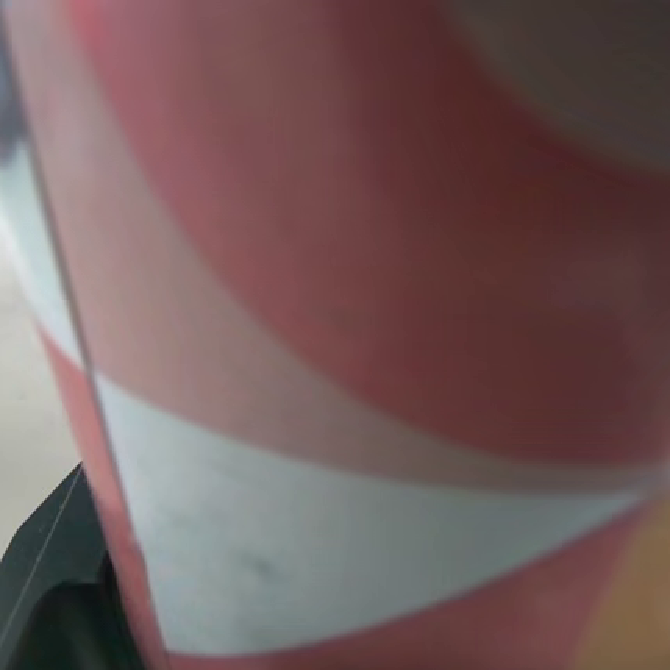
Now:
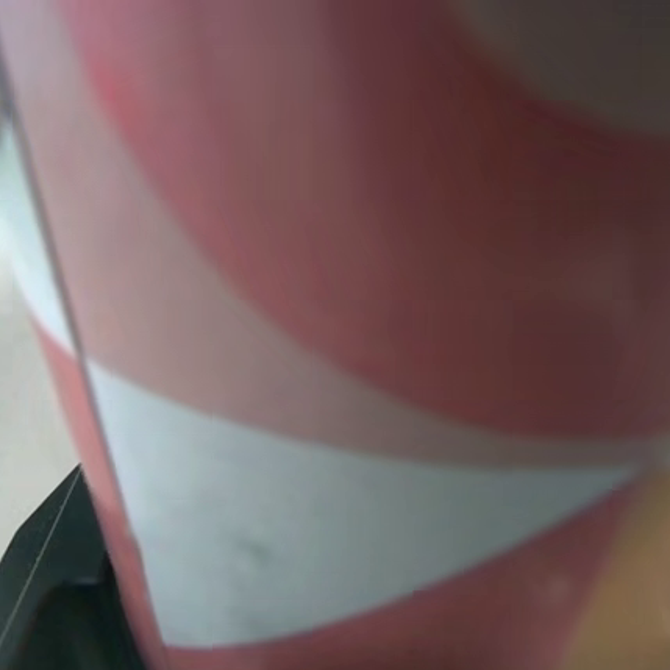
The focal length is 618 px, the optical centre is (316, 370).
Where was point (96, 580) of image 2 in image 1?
on the gripper
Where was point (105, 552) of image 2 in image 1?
on the gripper
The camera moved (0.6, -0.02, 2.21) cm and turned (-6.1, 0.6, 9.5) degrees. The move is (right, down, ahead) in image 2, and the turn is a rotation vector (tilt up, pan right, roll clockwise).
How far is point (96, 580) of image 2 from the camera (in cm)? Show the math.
Match in image 1: it moves with the camera, so can't triangulate
Depth ~ 6.2 cm
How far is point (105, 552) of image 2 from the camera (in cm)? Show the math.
Match in image 1: it moves with the camera, so can't triangulate
Depth ~ 6.6 cm
